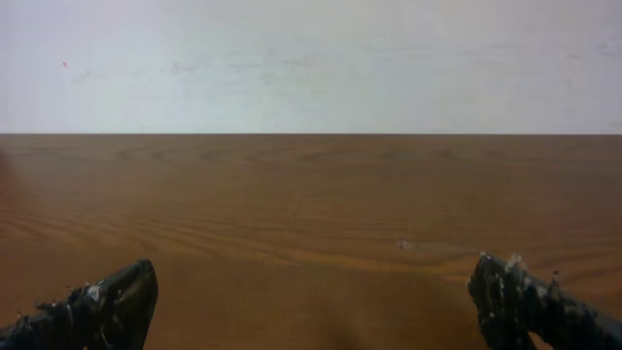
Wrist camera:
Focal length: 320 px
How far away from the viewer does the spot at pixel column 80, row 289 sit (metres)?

0.332

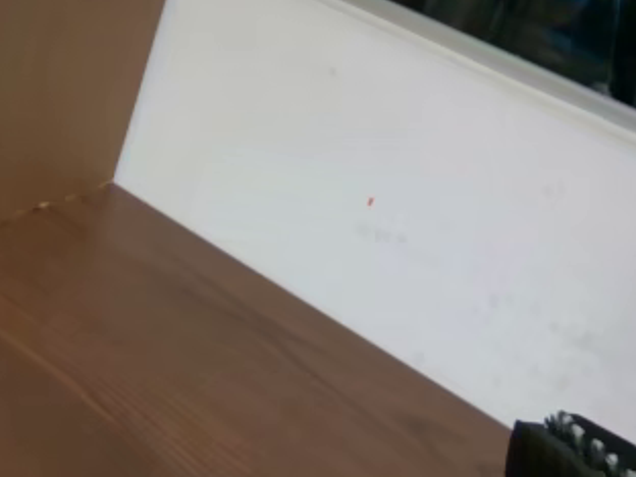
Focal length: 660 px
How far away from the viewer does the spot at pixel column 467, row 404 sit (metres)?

0.839

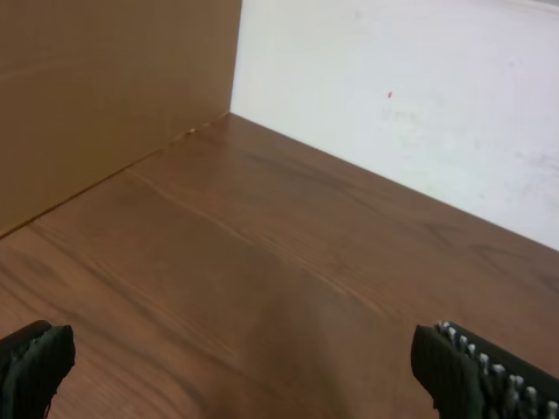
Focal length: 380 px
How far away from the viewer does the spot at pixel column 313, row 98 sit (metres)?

0.807

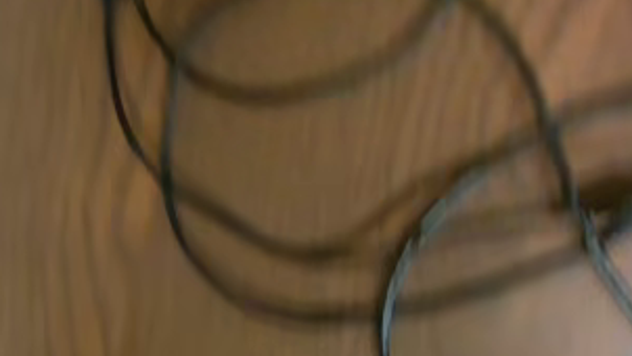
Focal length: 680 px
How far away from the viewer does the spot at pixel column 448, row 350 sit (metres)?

0.324

